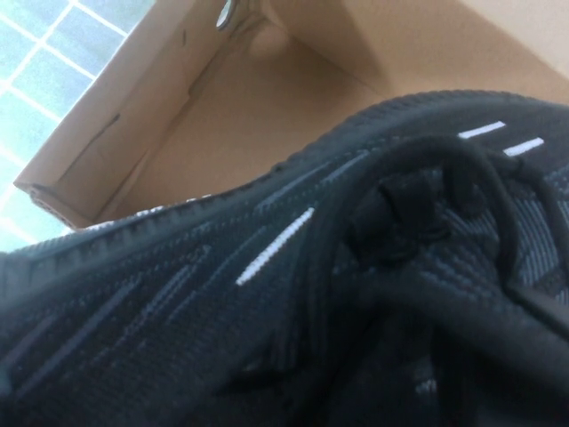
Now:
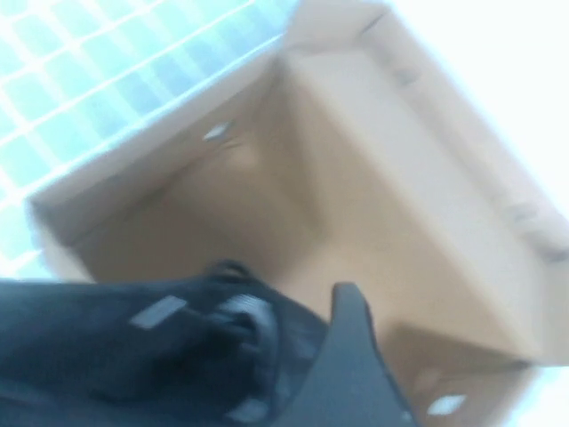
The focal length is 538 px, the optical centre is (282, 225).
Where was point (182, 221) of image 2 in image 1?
[220, 139]
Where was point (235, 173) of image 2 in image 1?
[263, 59]
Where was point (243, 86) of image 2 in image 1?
out of view
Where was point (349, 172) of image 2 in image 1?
[408, 15]
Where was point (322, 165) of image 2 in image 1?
[369, 16]
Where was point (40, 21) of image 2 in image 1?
out of view
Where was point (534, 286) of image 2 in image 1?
out of view
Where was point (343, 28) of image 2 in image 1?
out of view
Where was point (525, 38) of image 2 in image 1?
out of view
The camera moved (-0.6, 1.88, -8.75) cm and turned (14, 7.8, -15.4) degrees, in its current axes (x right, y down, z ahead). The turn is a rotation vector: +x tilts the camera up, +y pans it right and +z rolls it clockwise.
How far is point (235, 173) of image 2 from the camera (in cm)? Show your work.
Match in image 1: (263, 59)
Lens distortion: small
With the camera's turn undone = (263, 59) rotated by (-14, -7.8, 15.4) degrees = (218, 184)
Disparity in x = 218 - 235 = -17 px
Pixels from centre = 218 - 282 = -64 px
Depth = (focal length * move right - pixels from centre * move ahead) / disparity = (538 * (-0.6) - (-64) * (-8.75)) / (-17) = (-322.8 - 560) / (-17) = -882.8 / (-17) = 51.9 cm
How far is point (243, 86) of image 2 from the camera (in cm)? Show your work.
Match in image 1: out of view, so can't triangulate
Depth ~ 43.2 cm
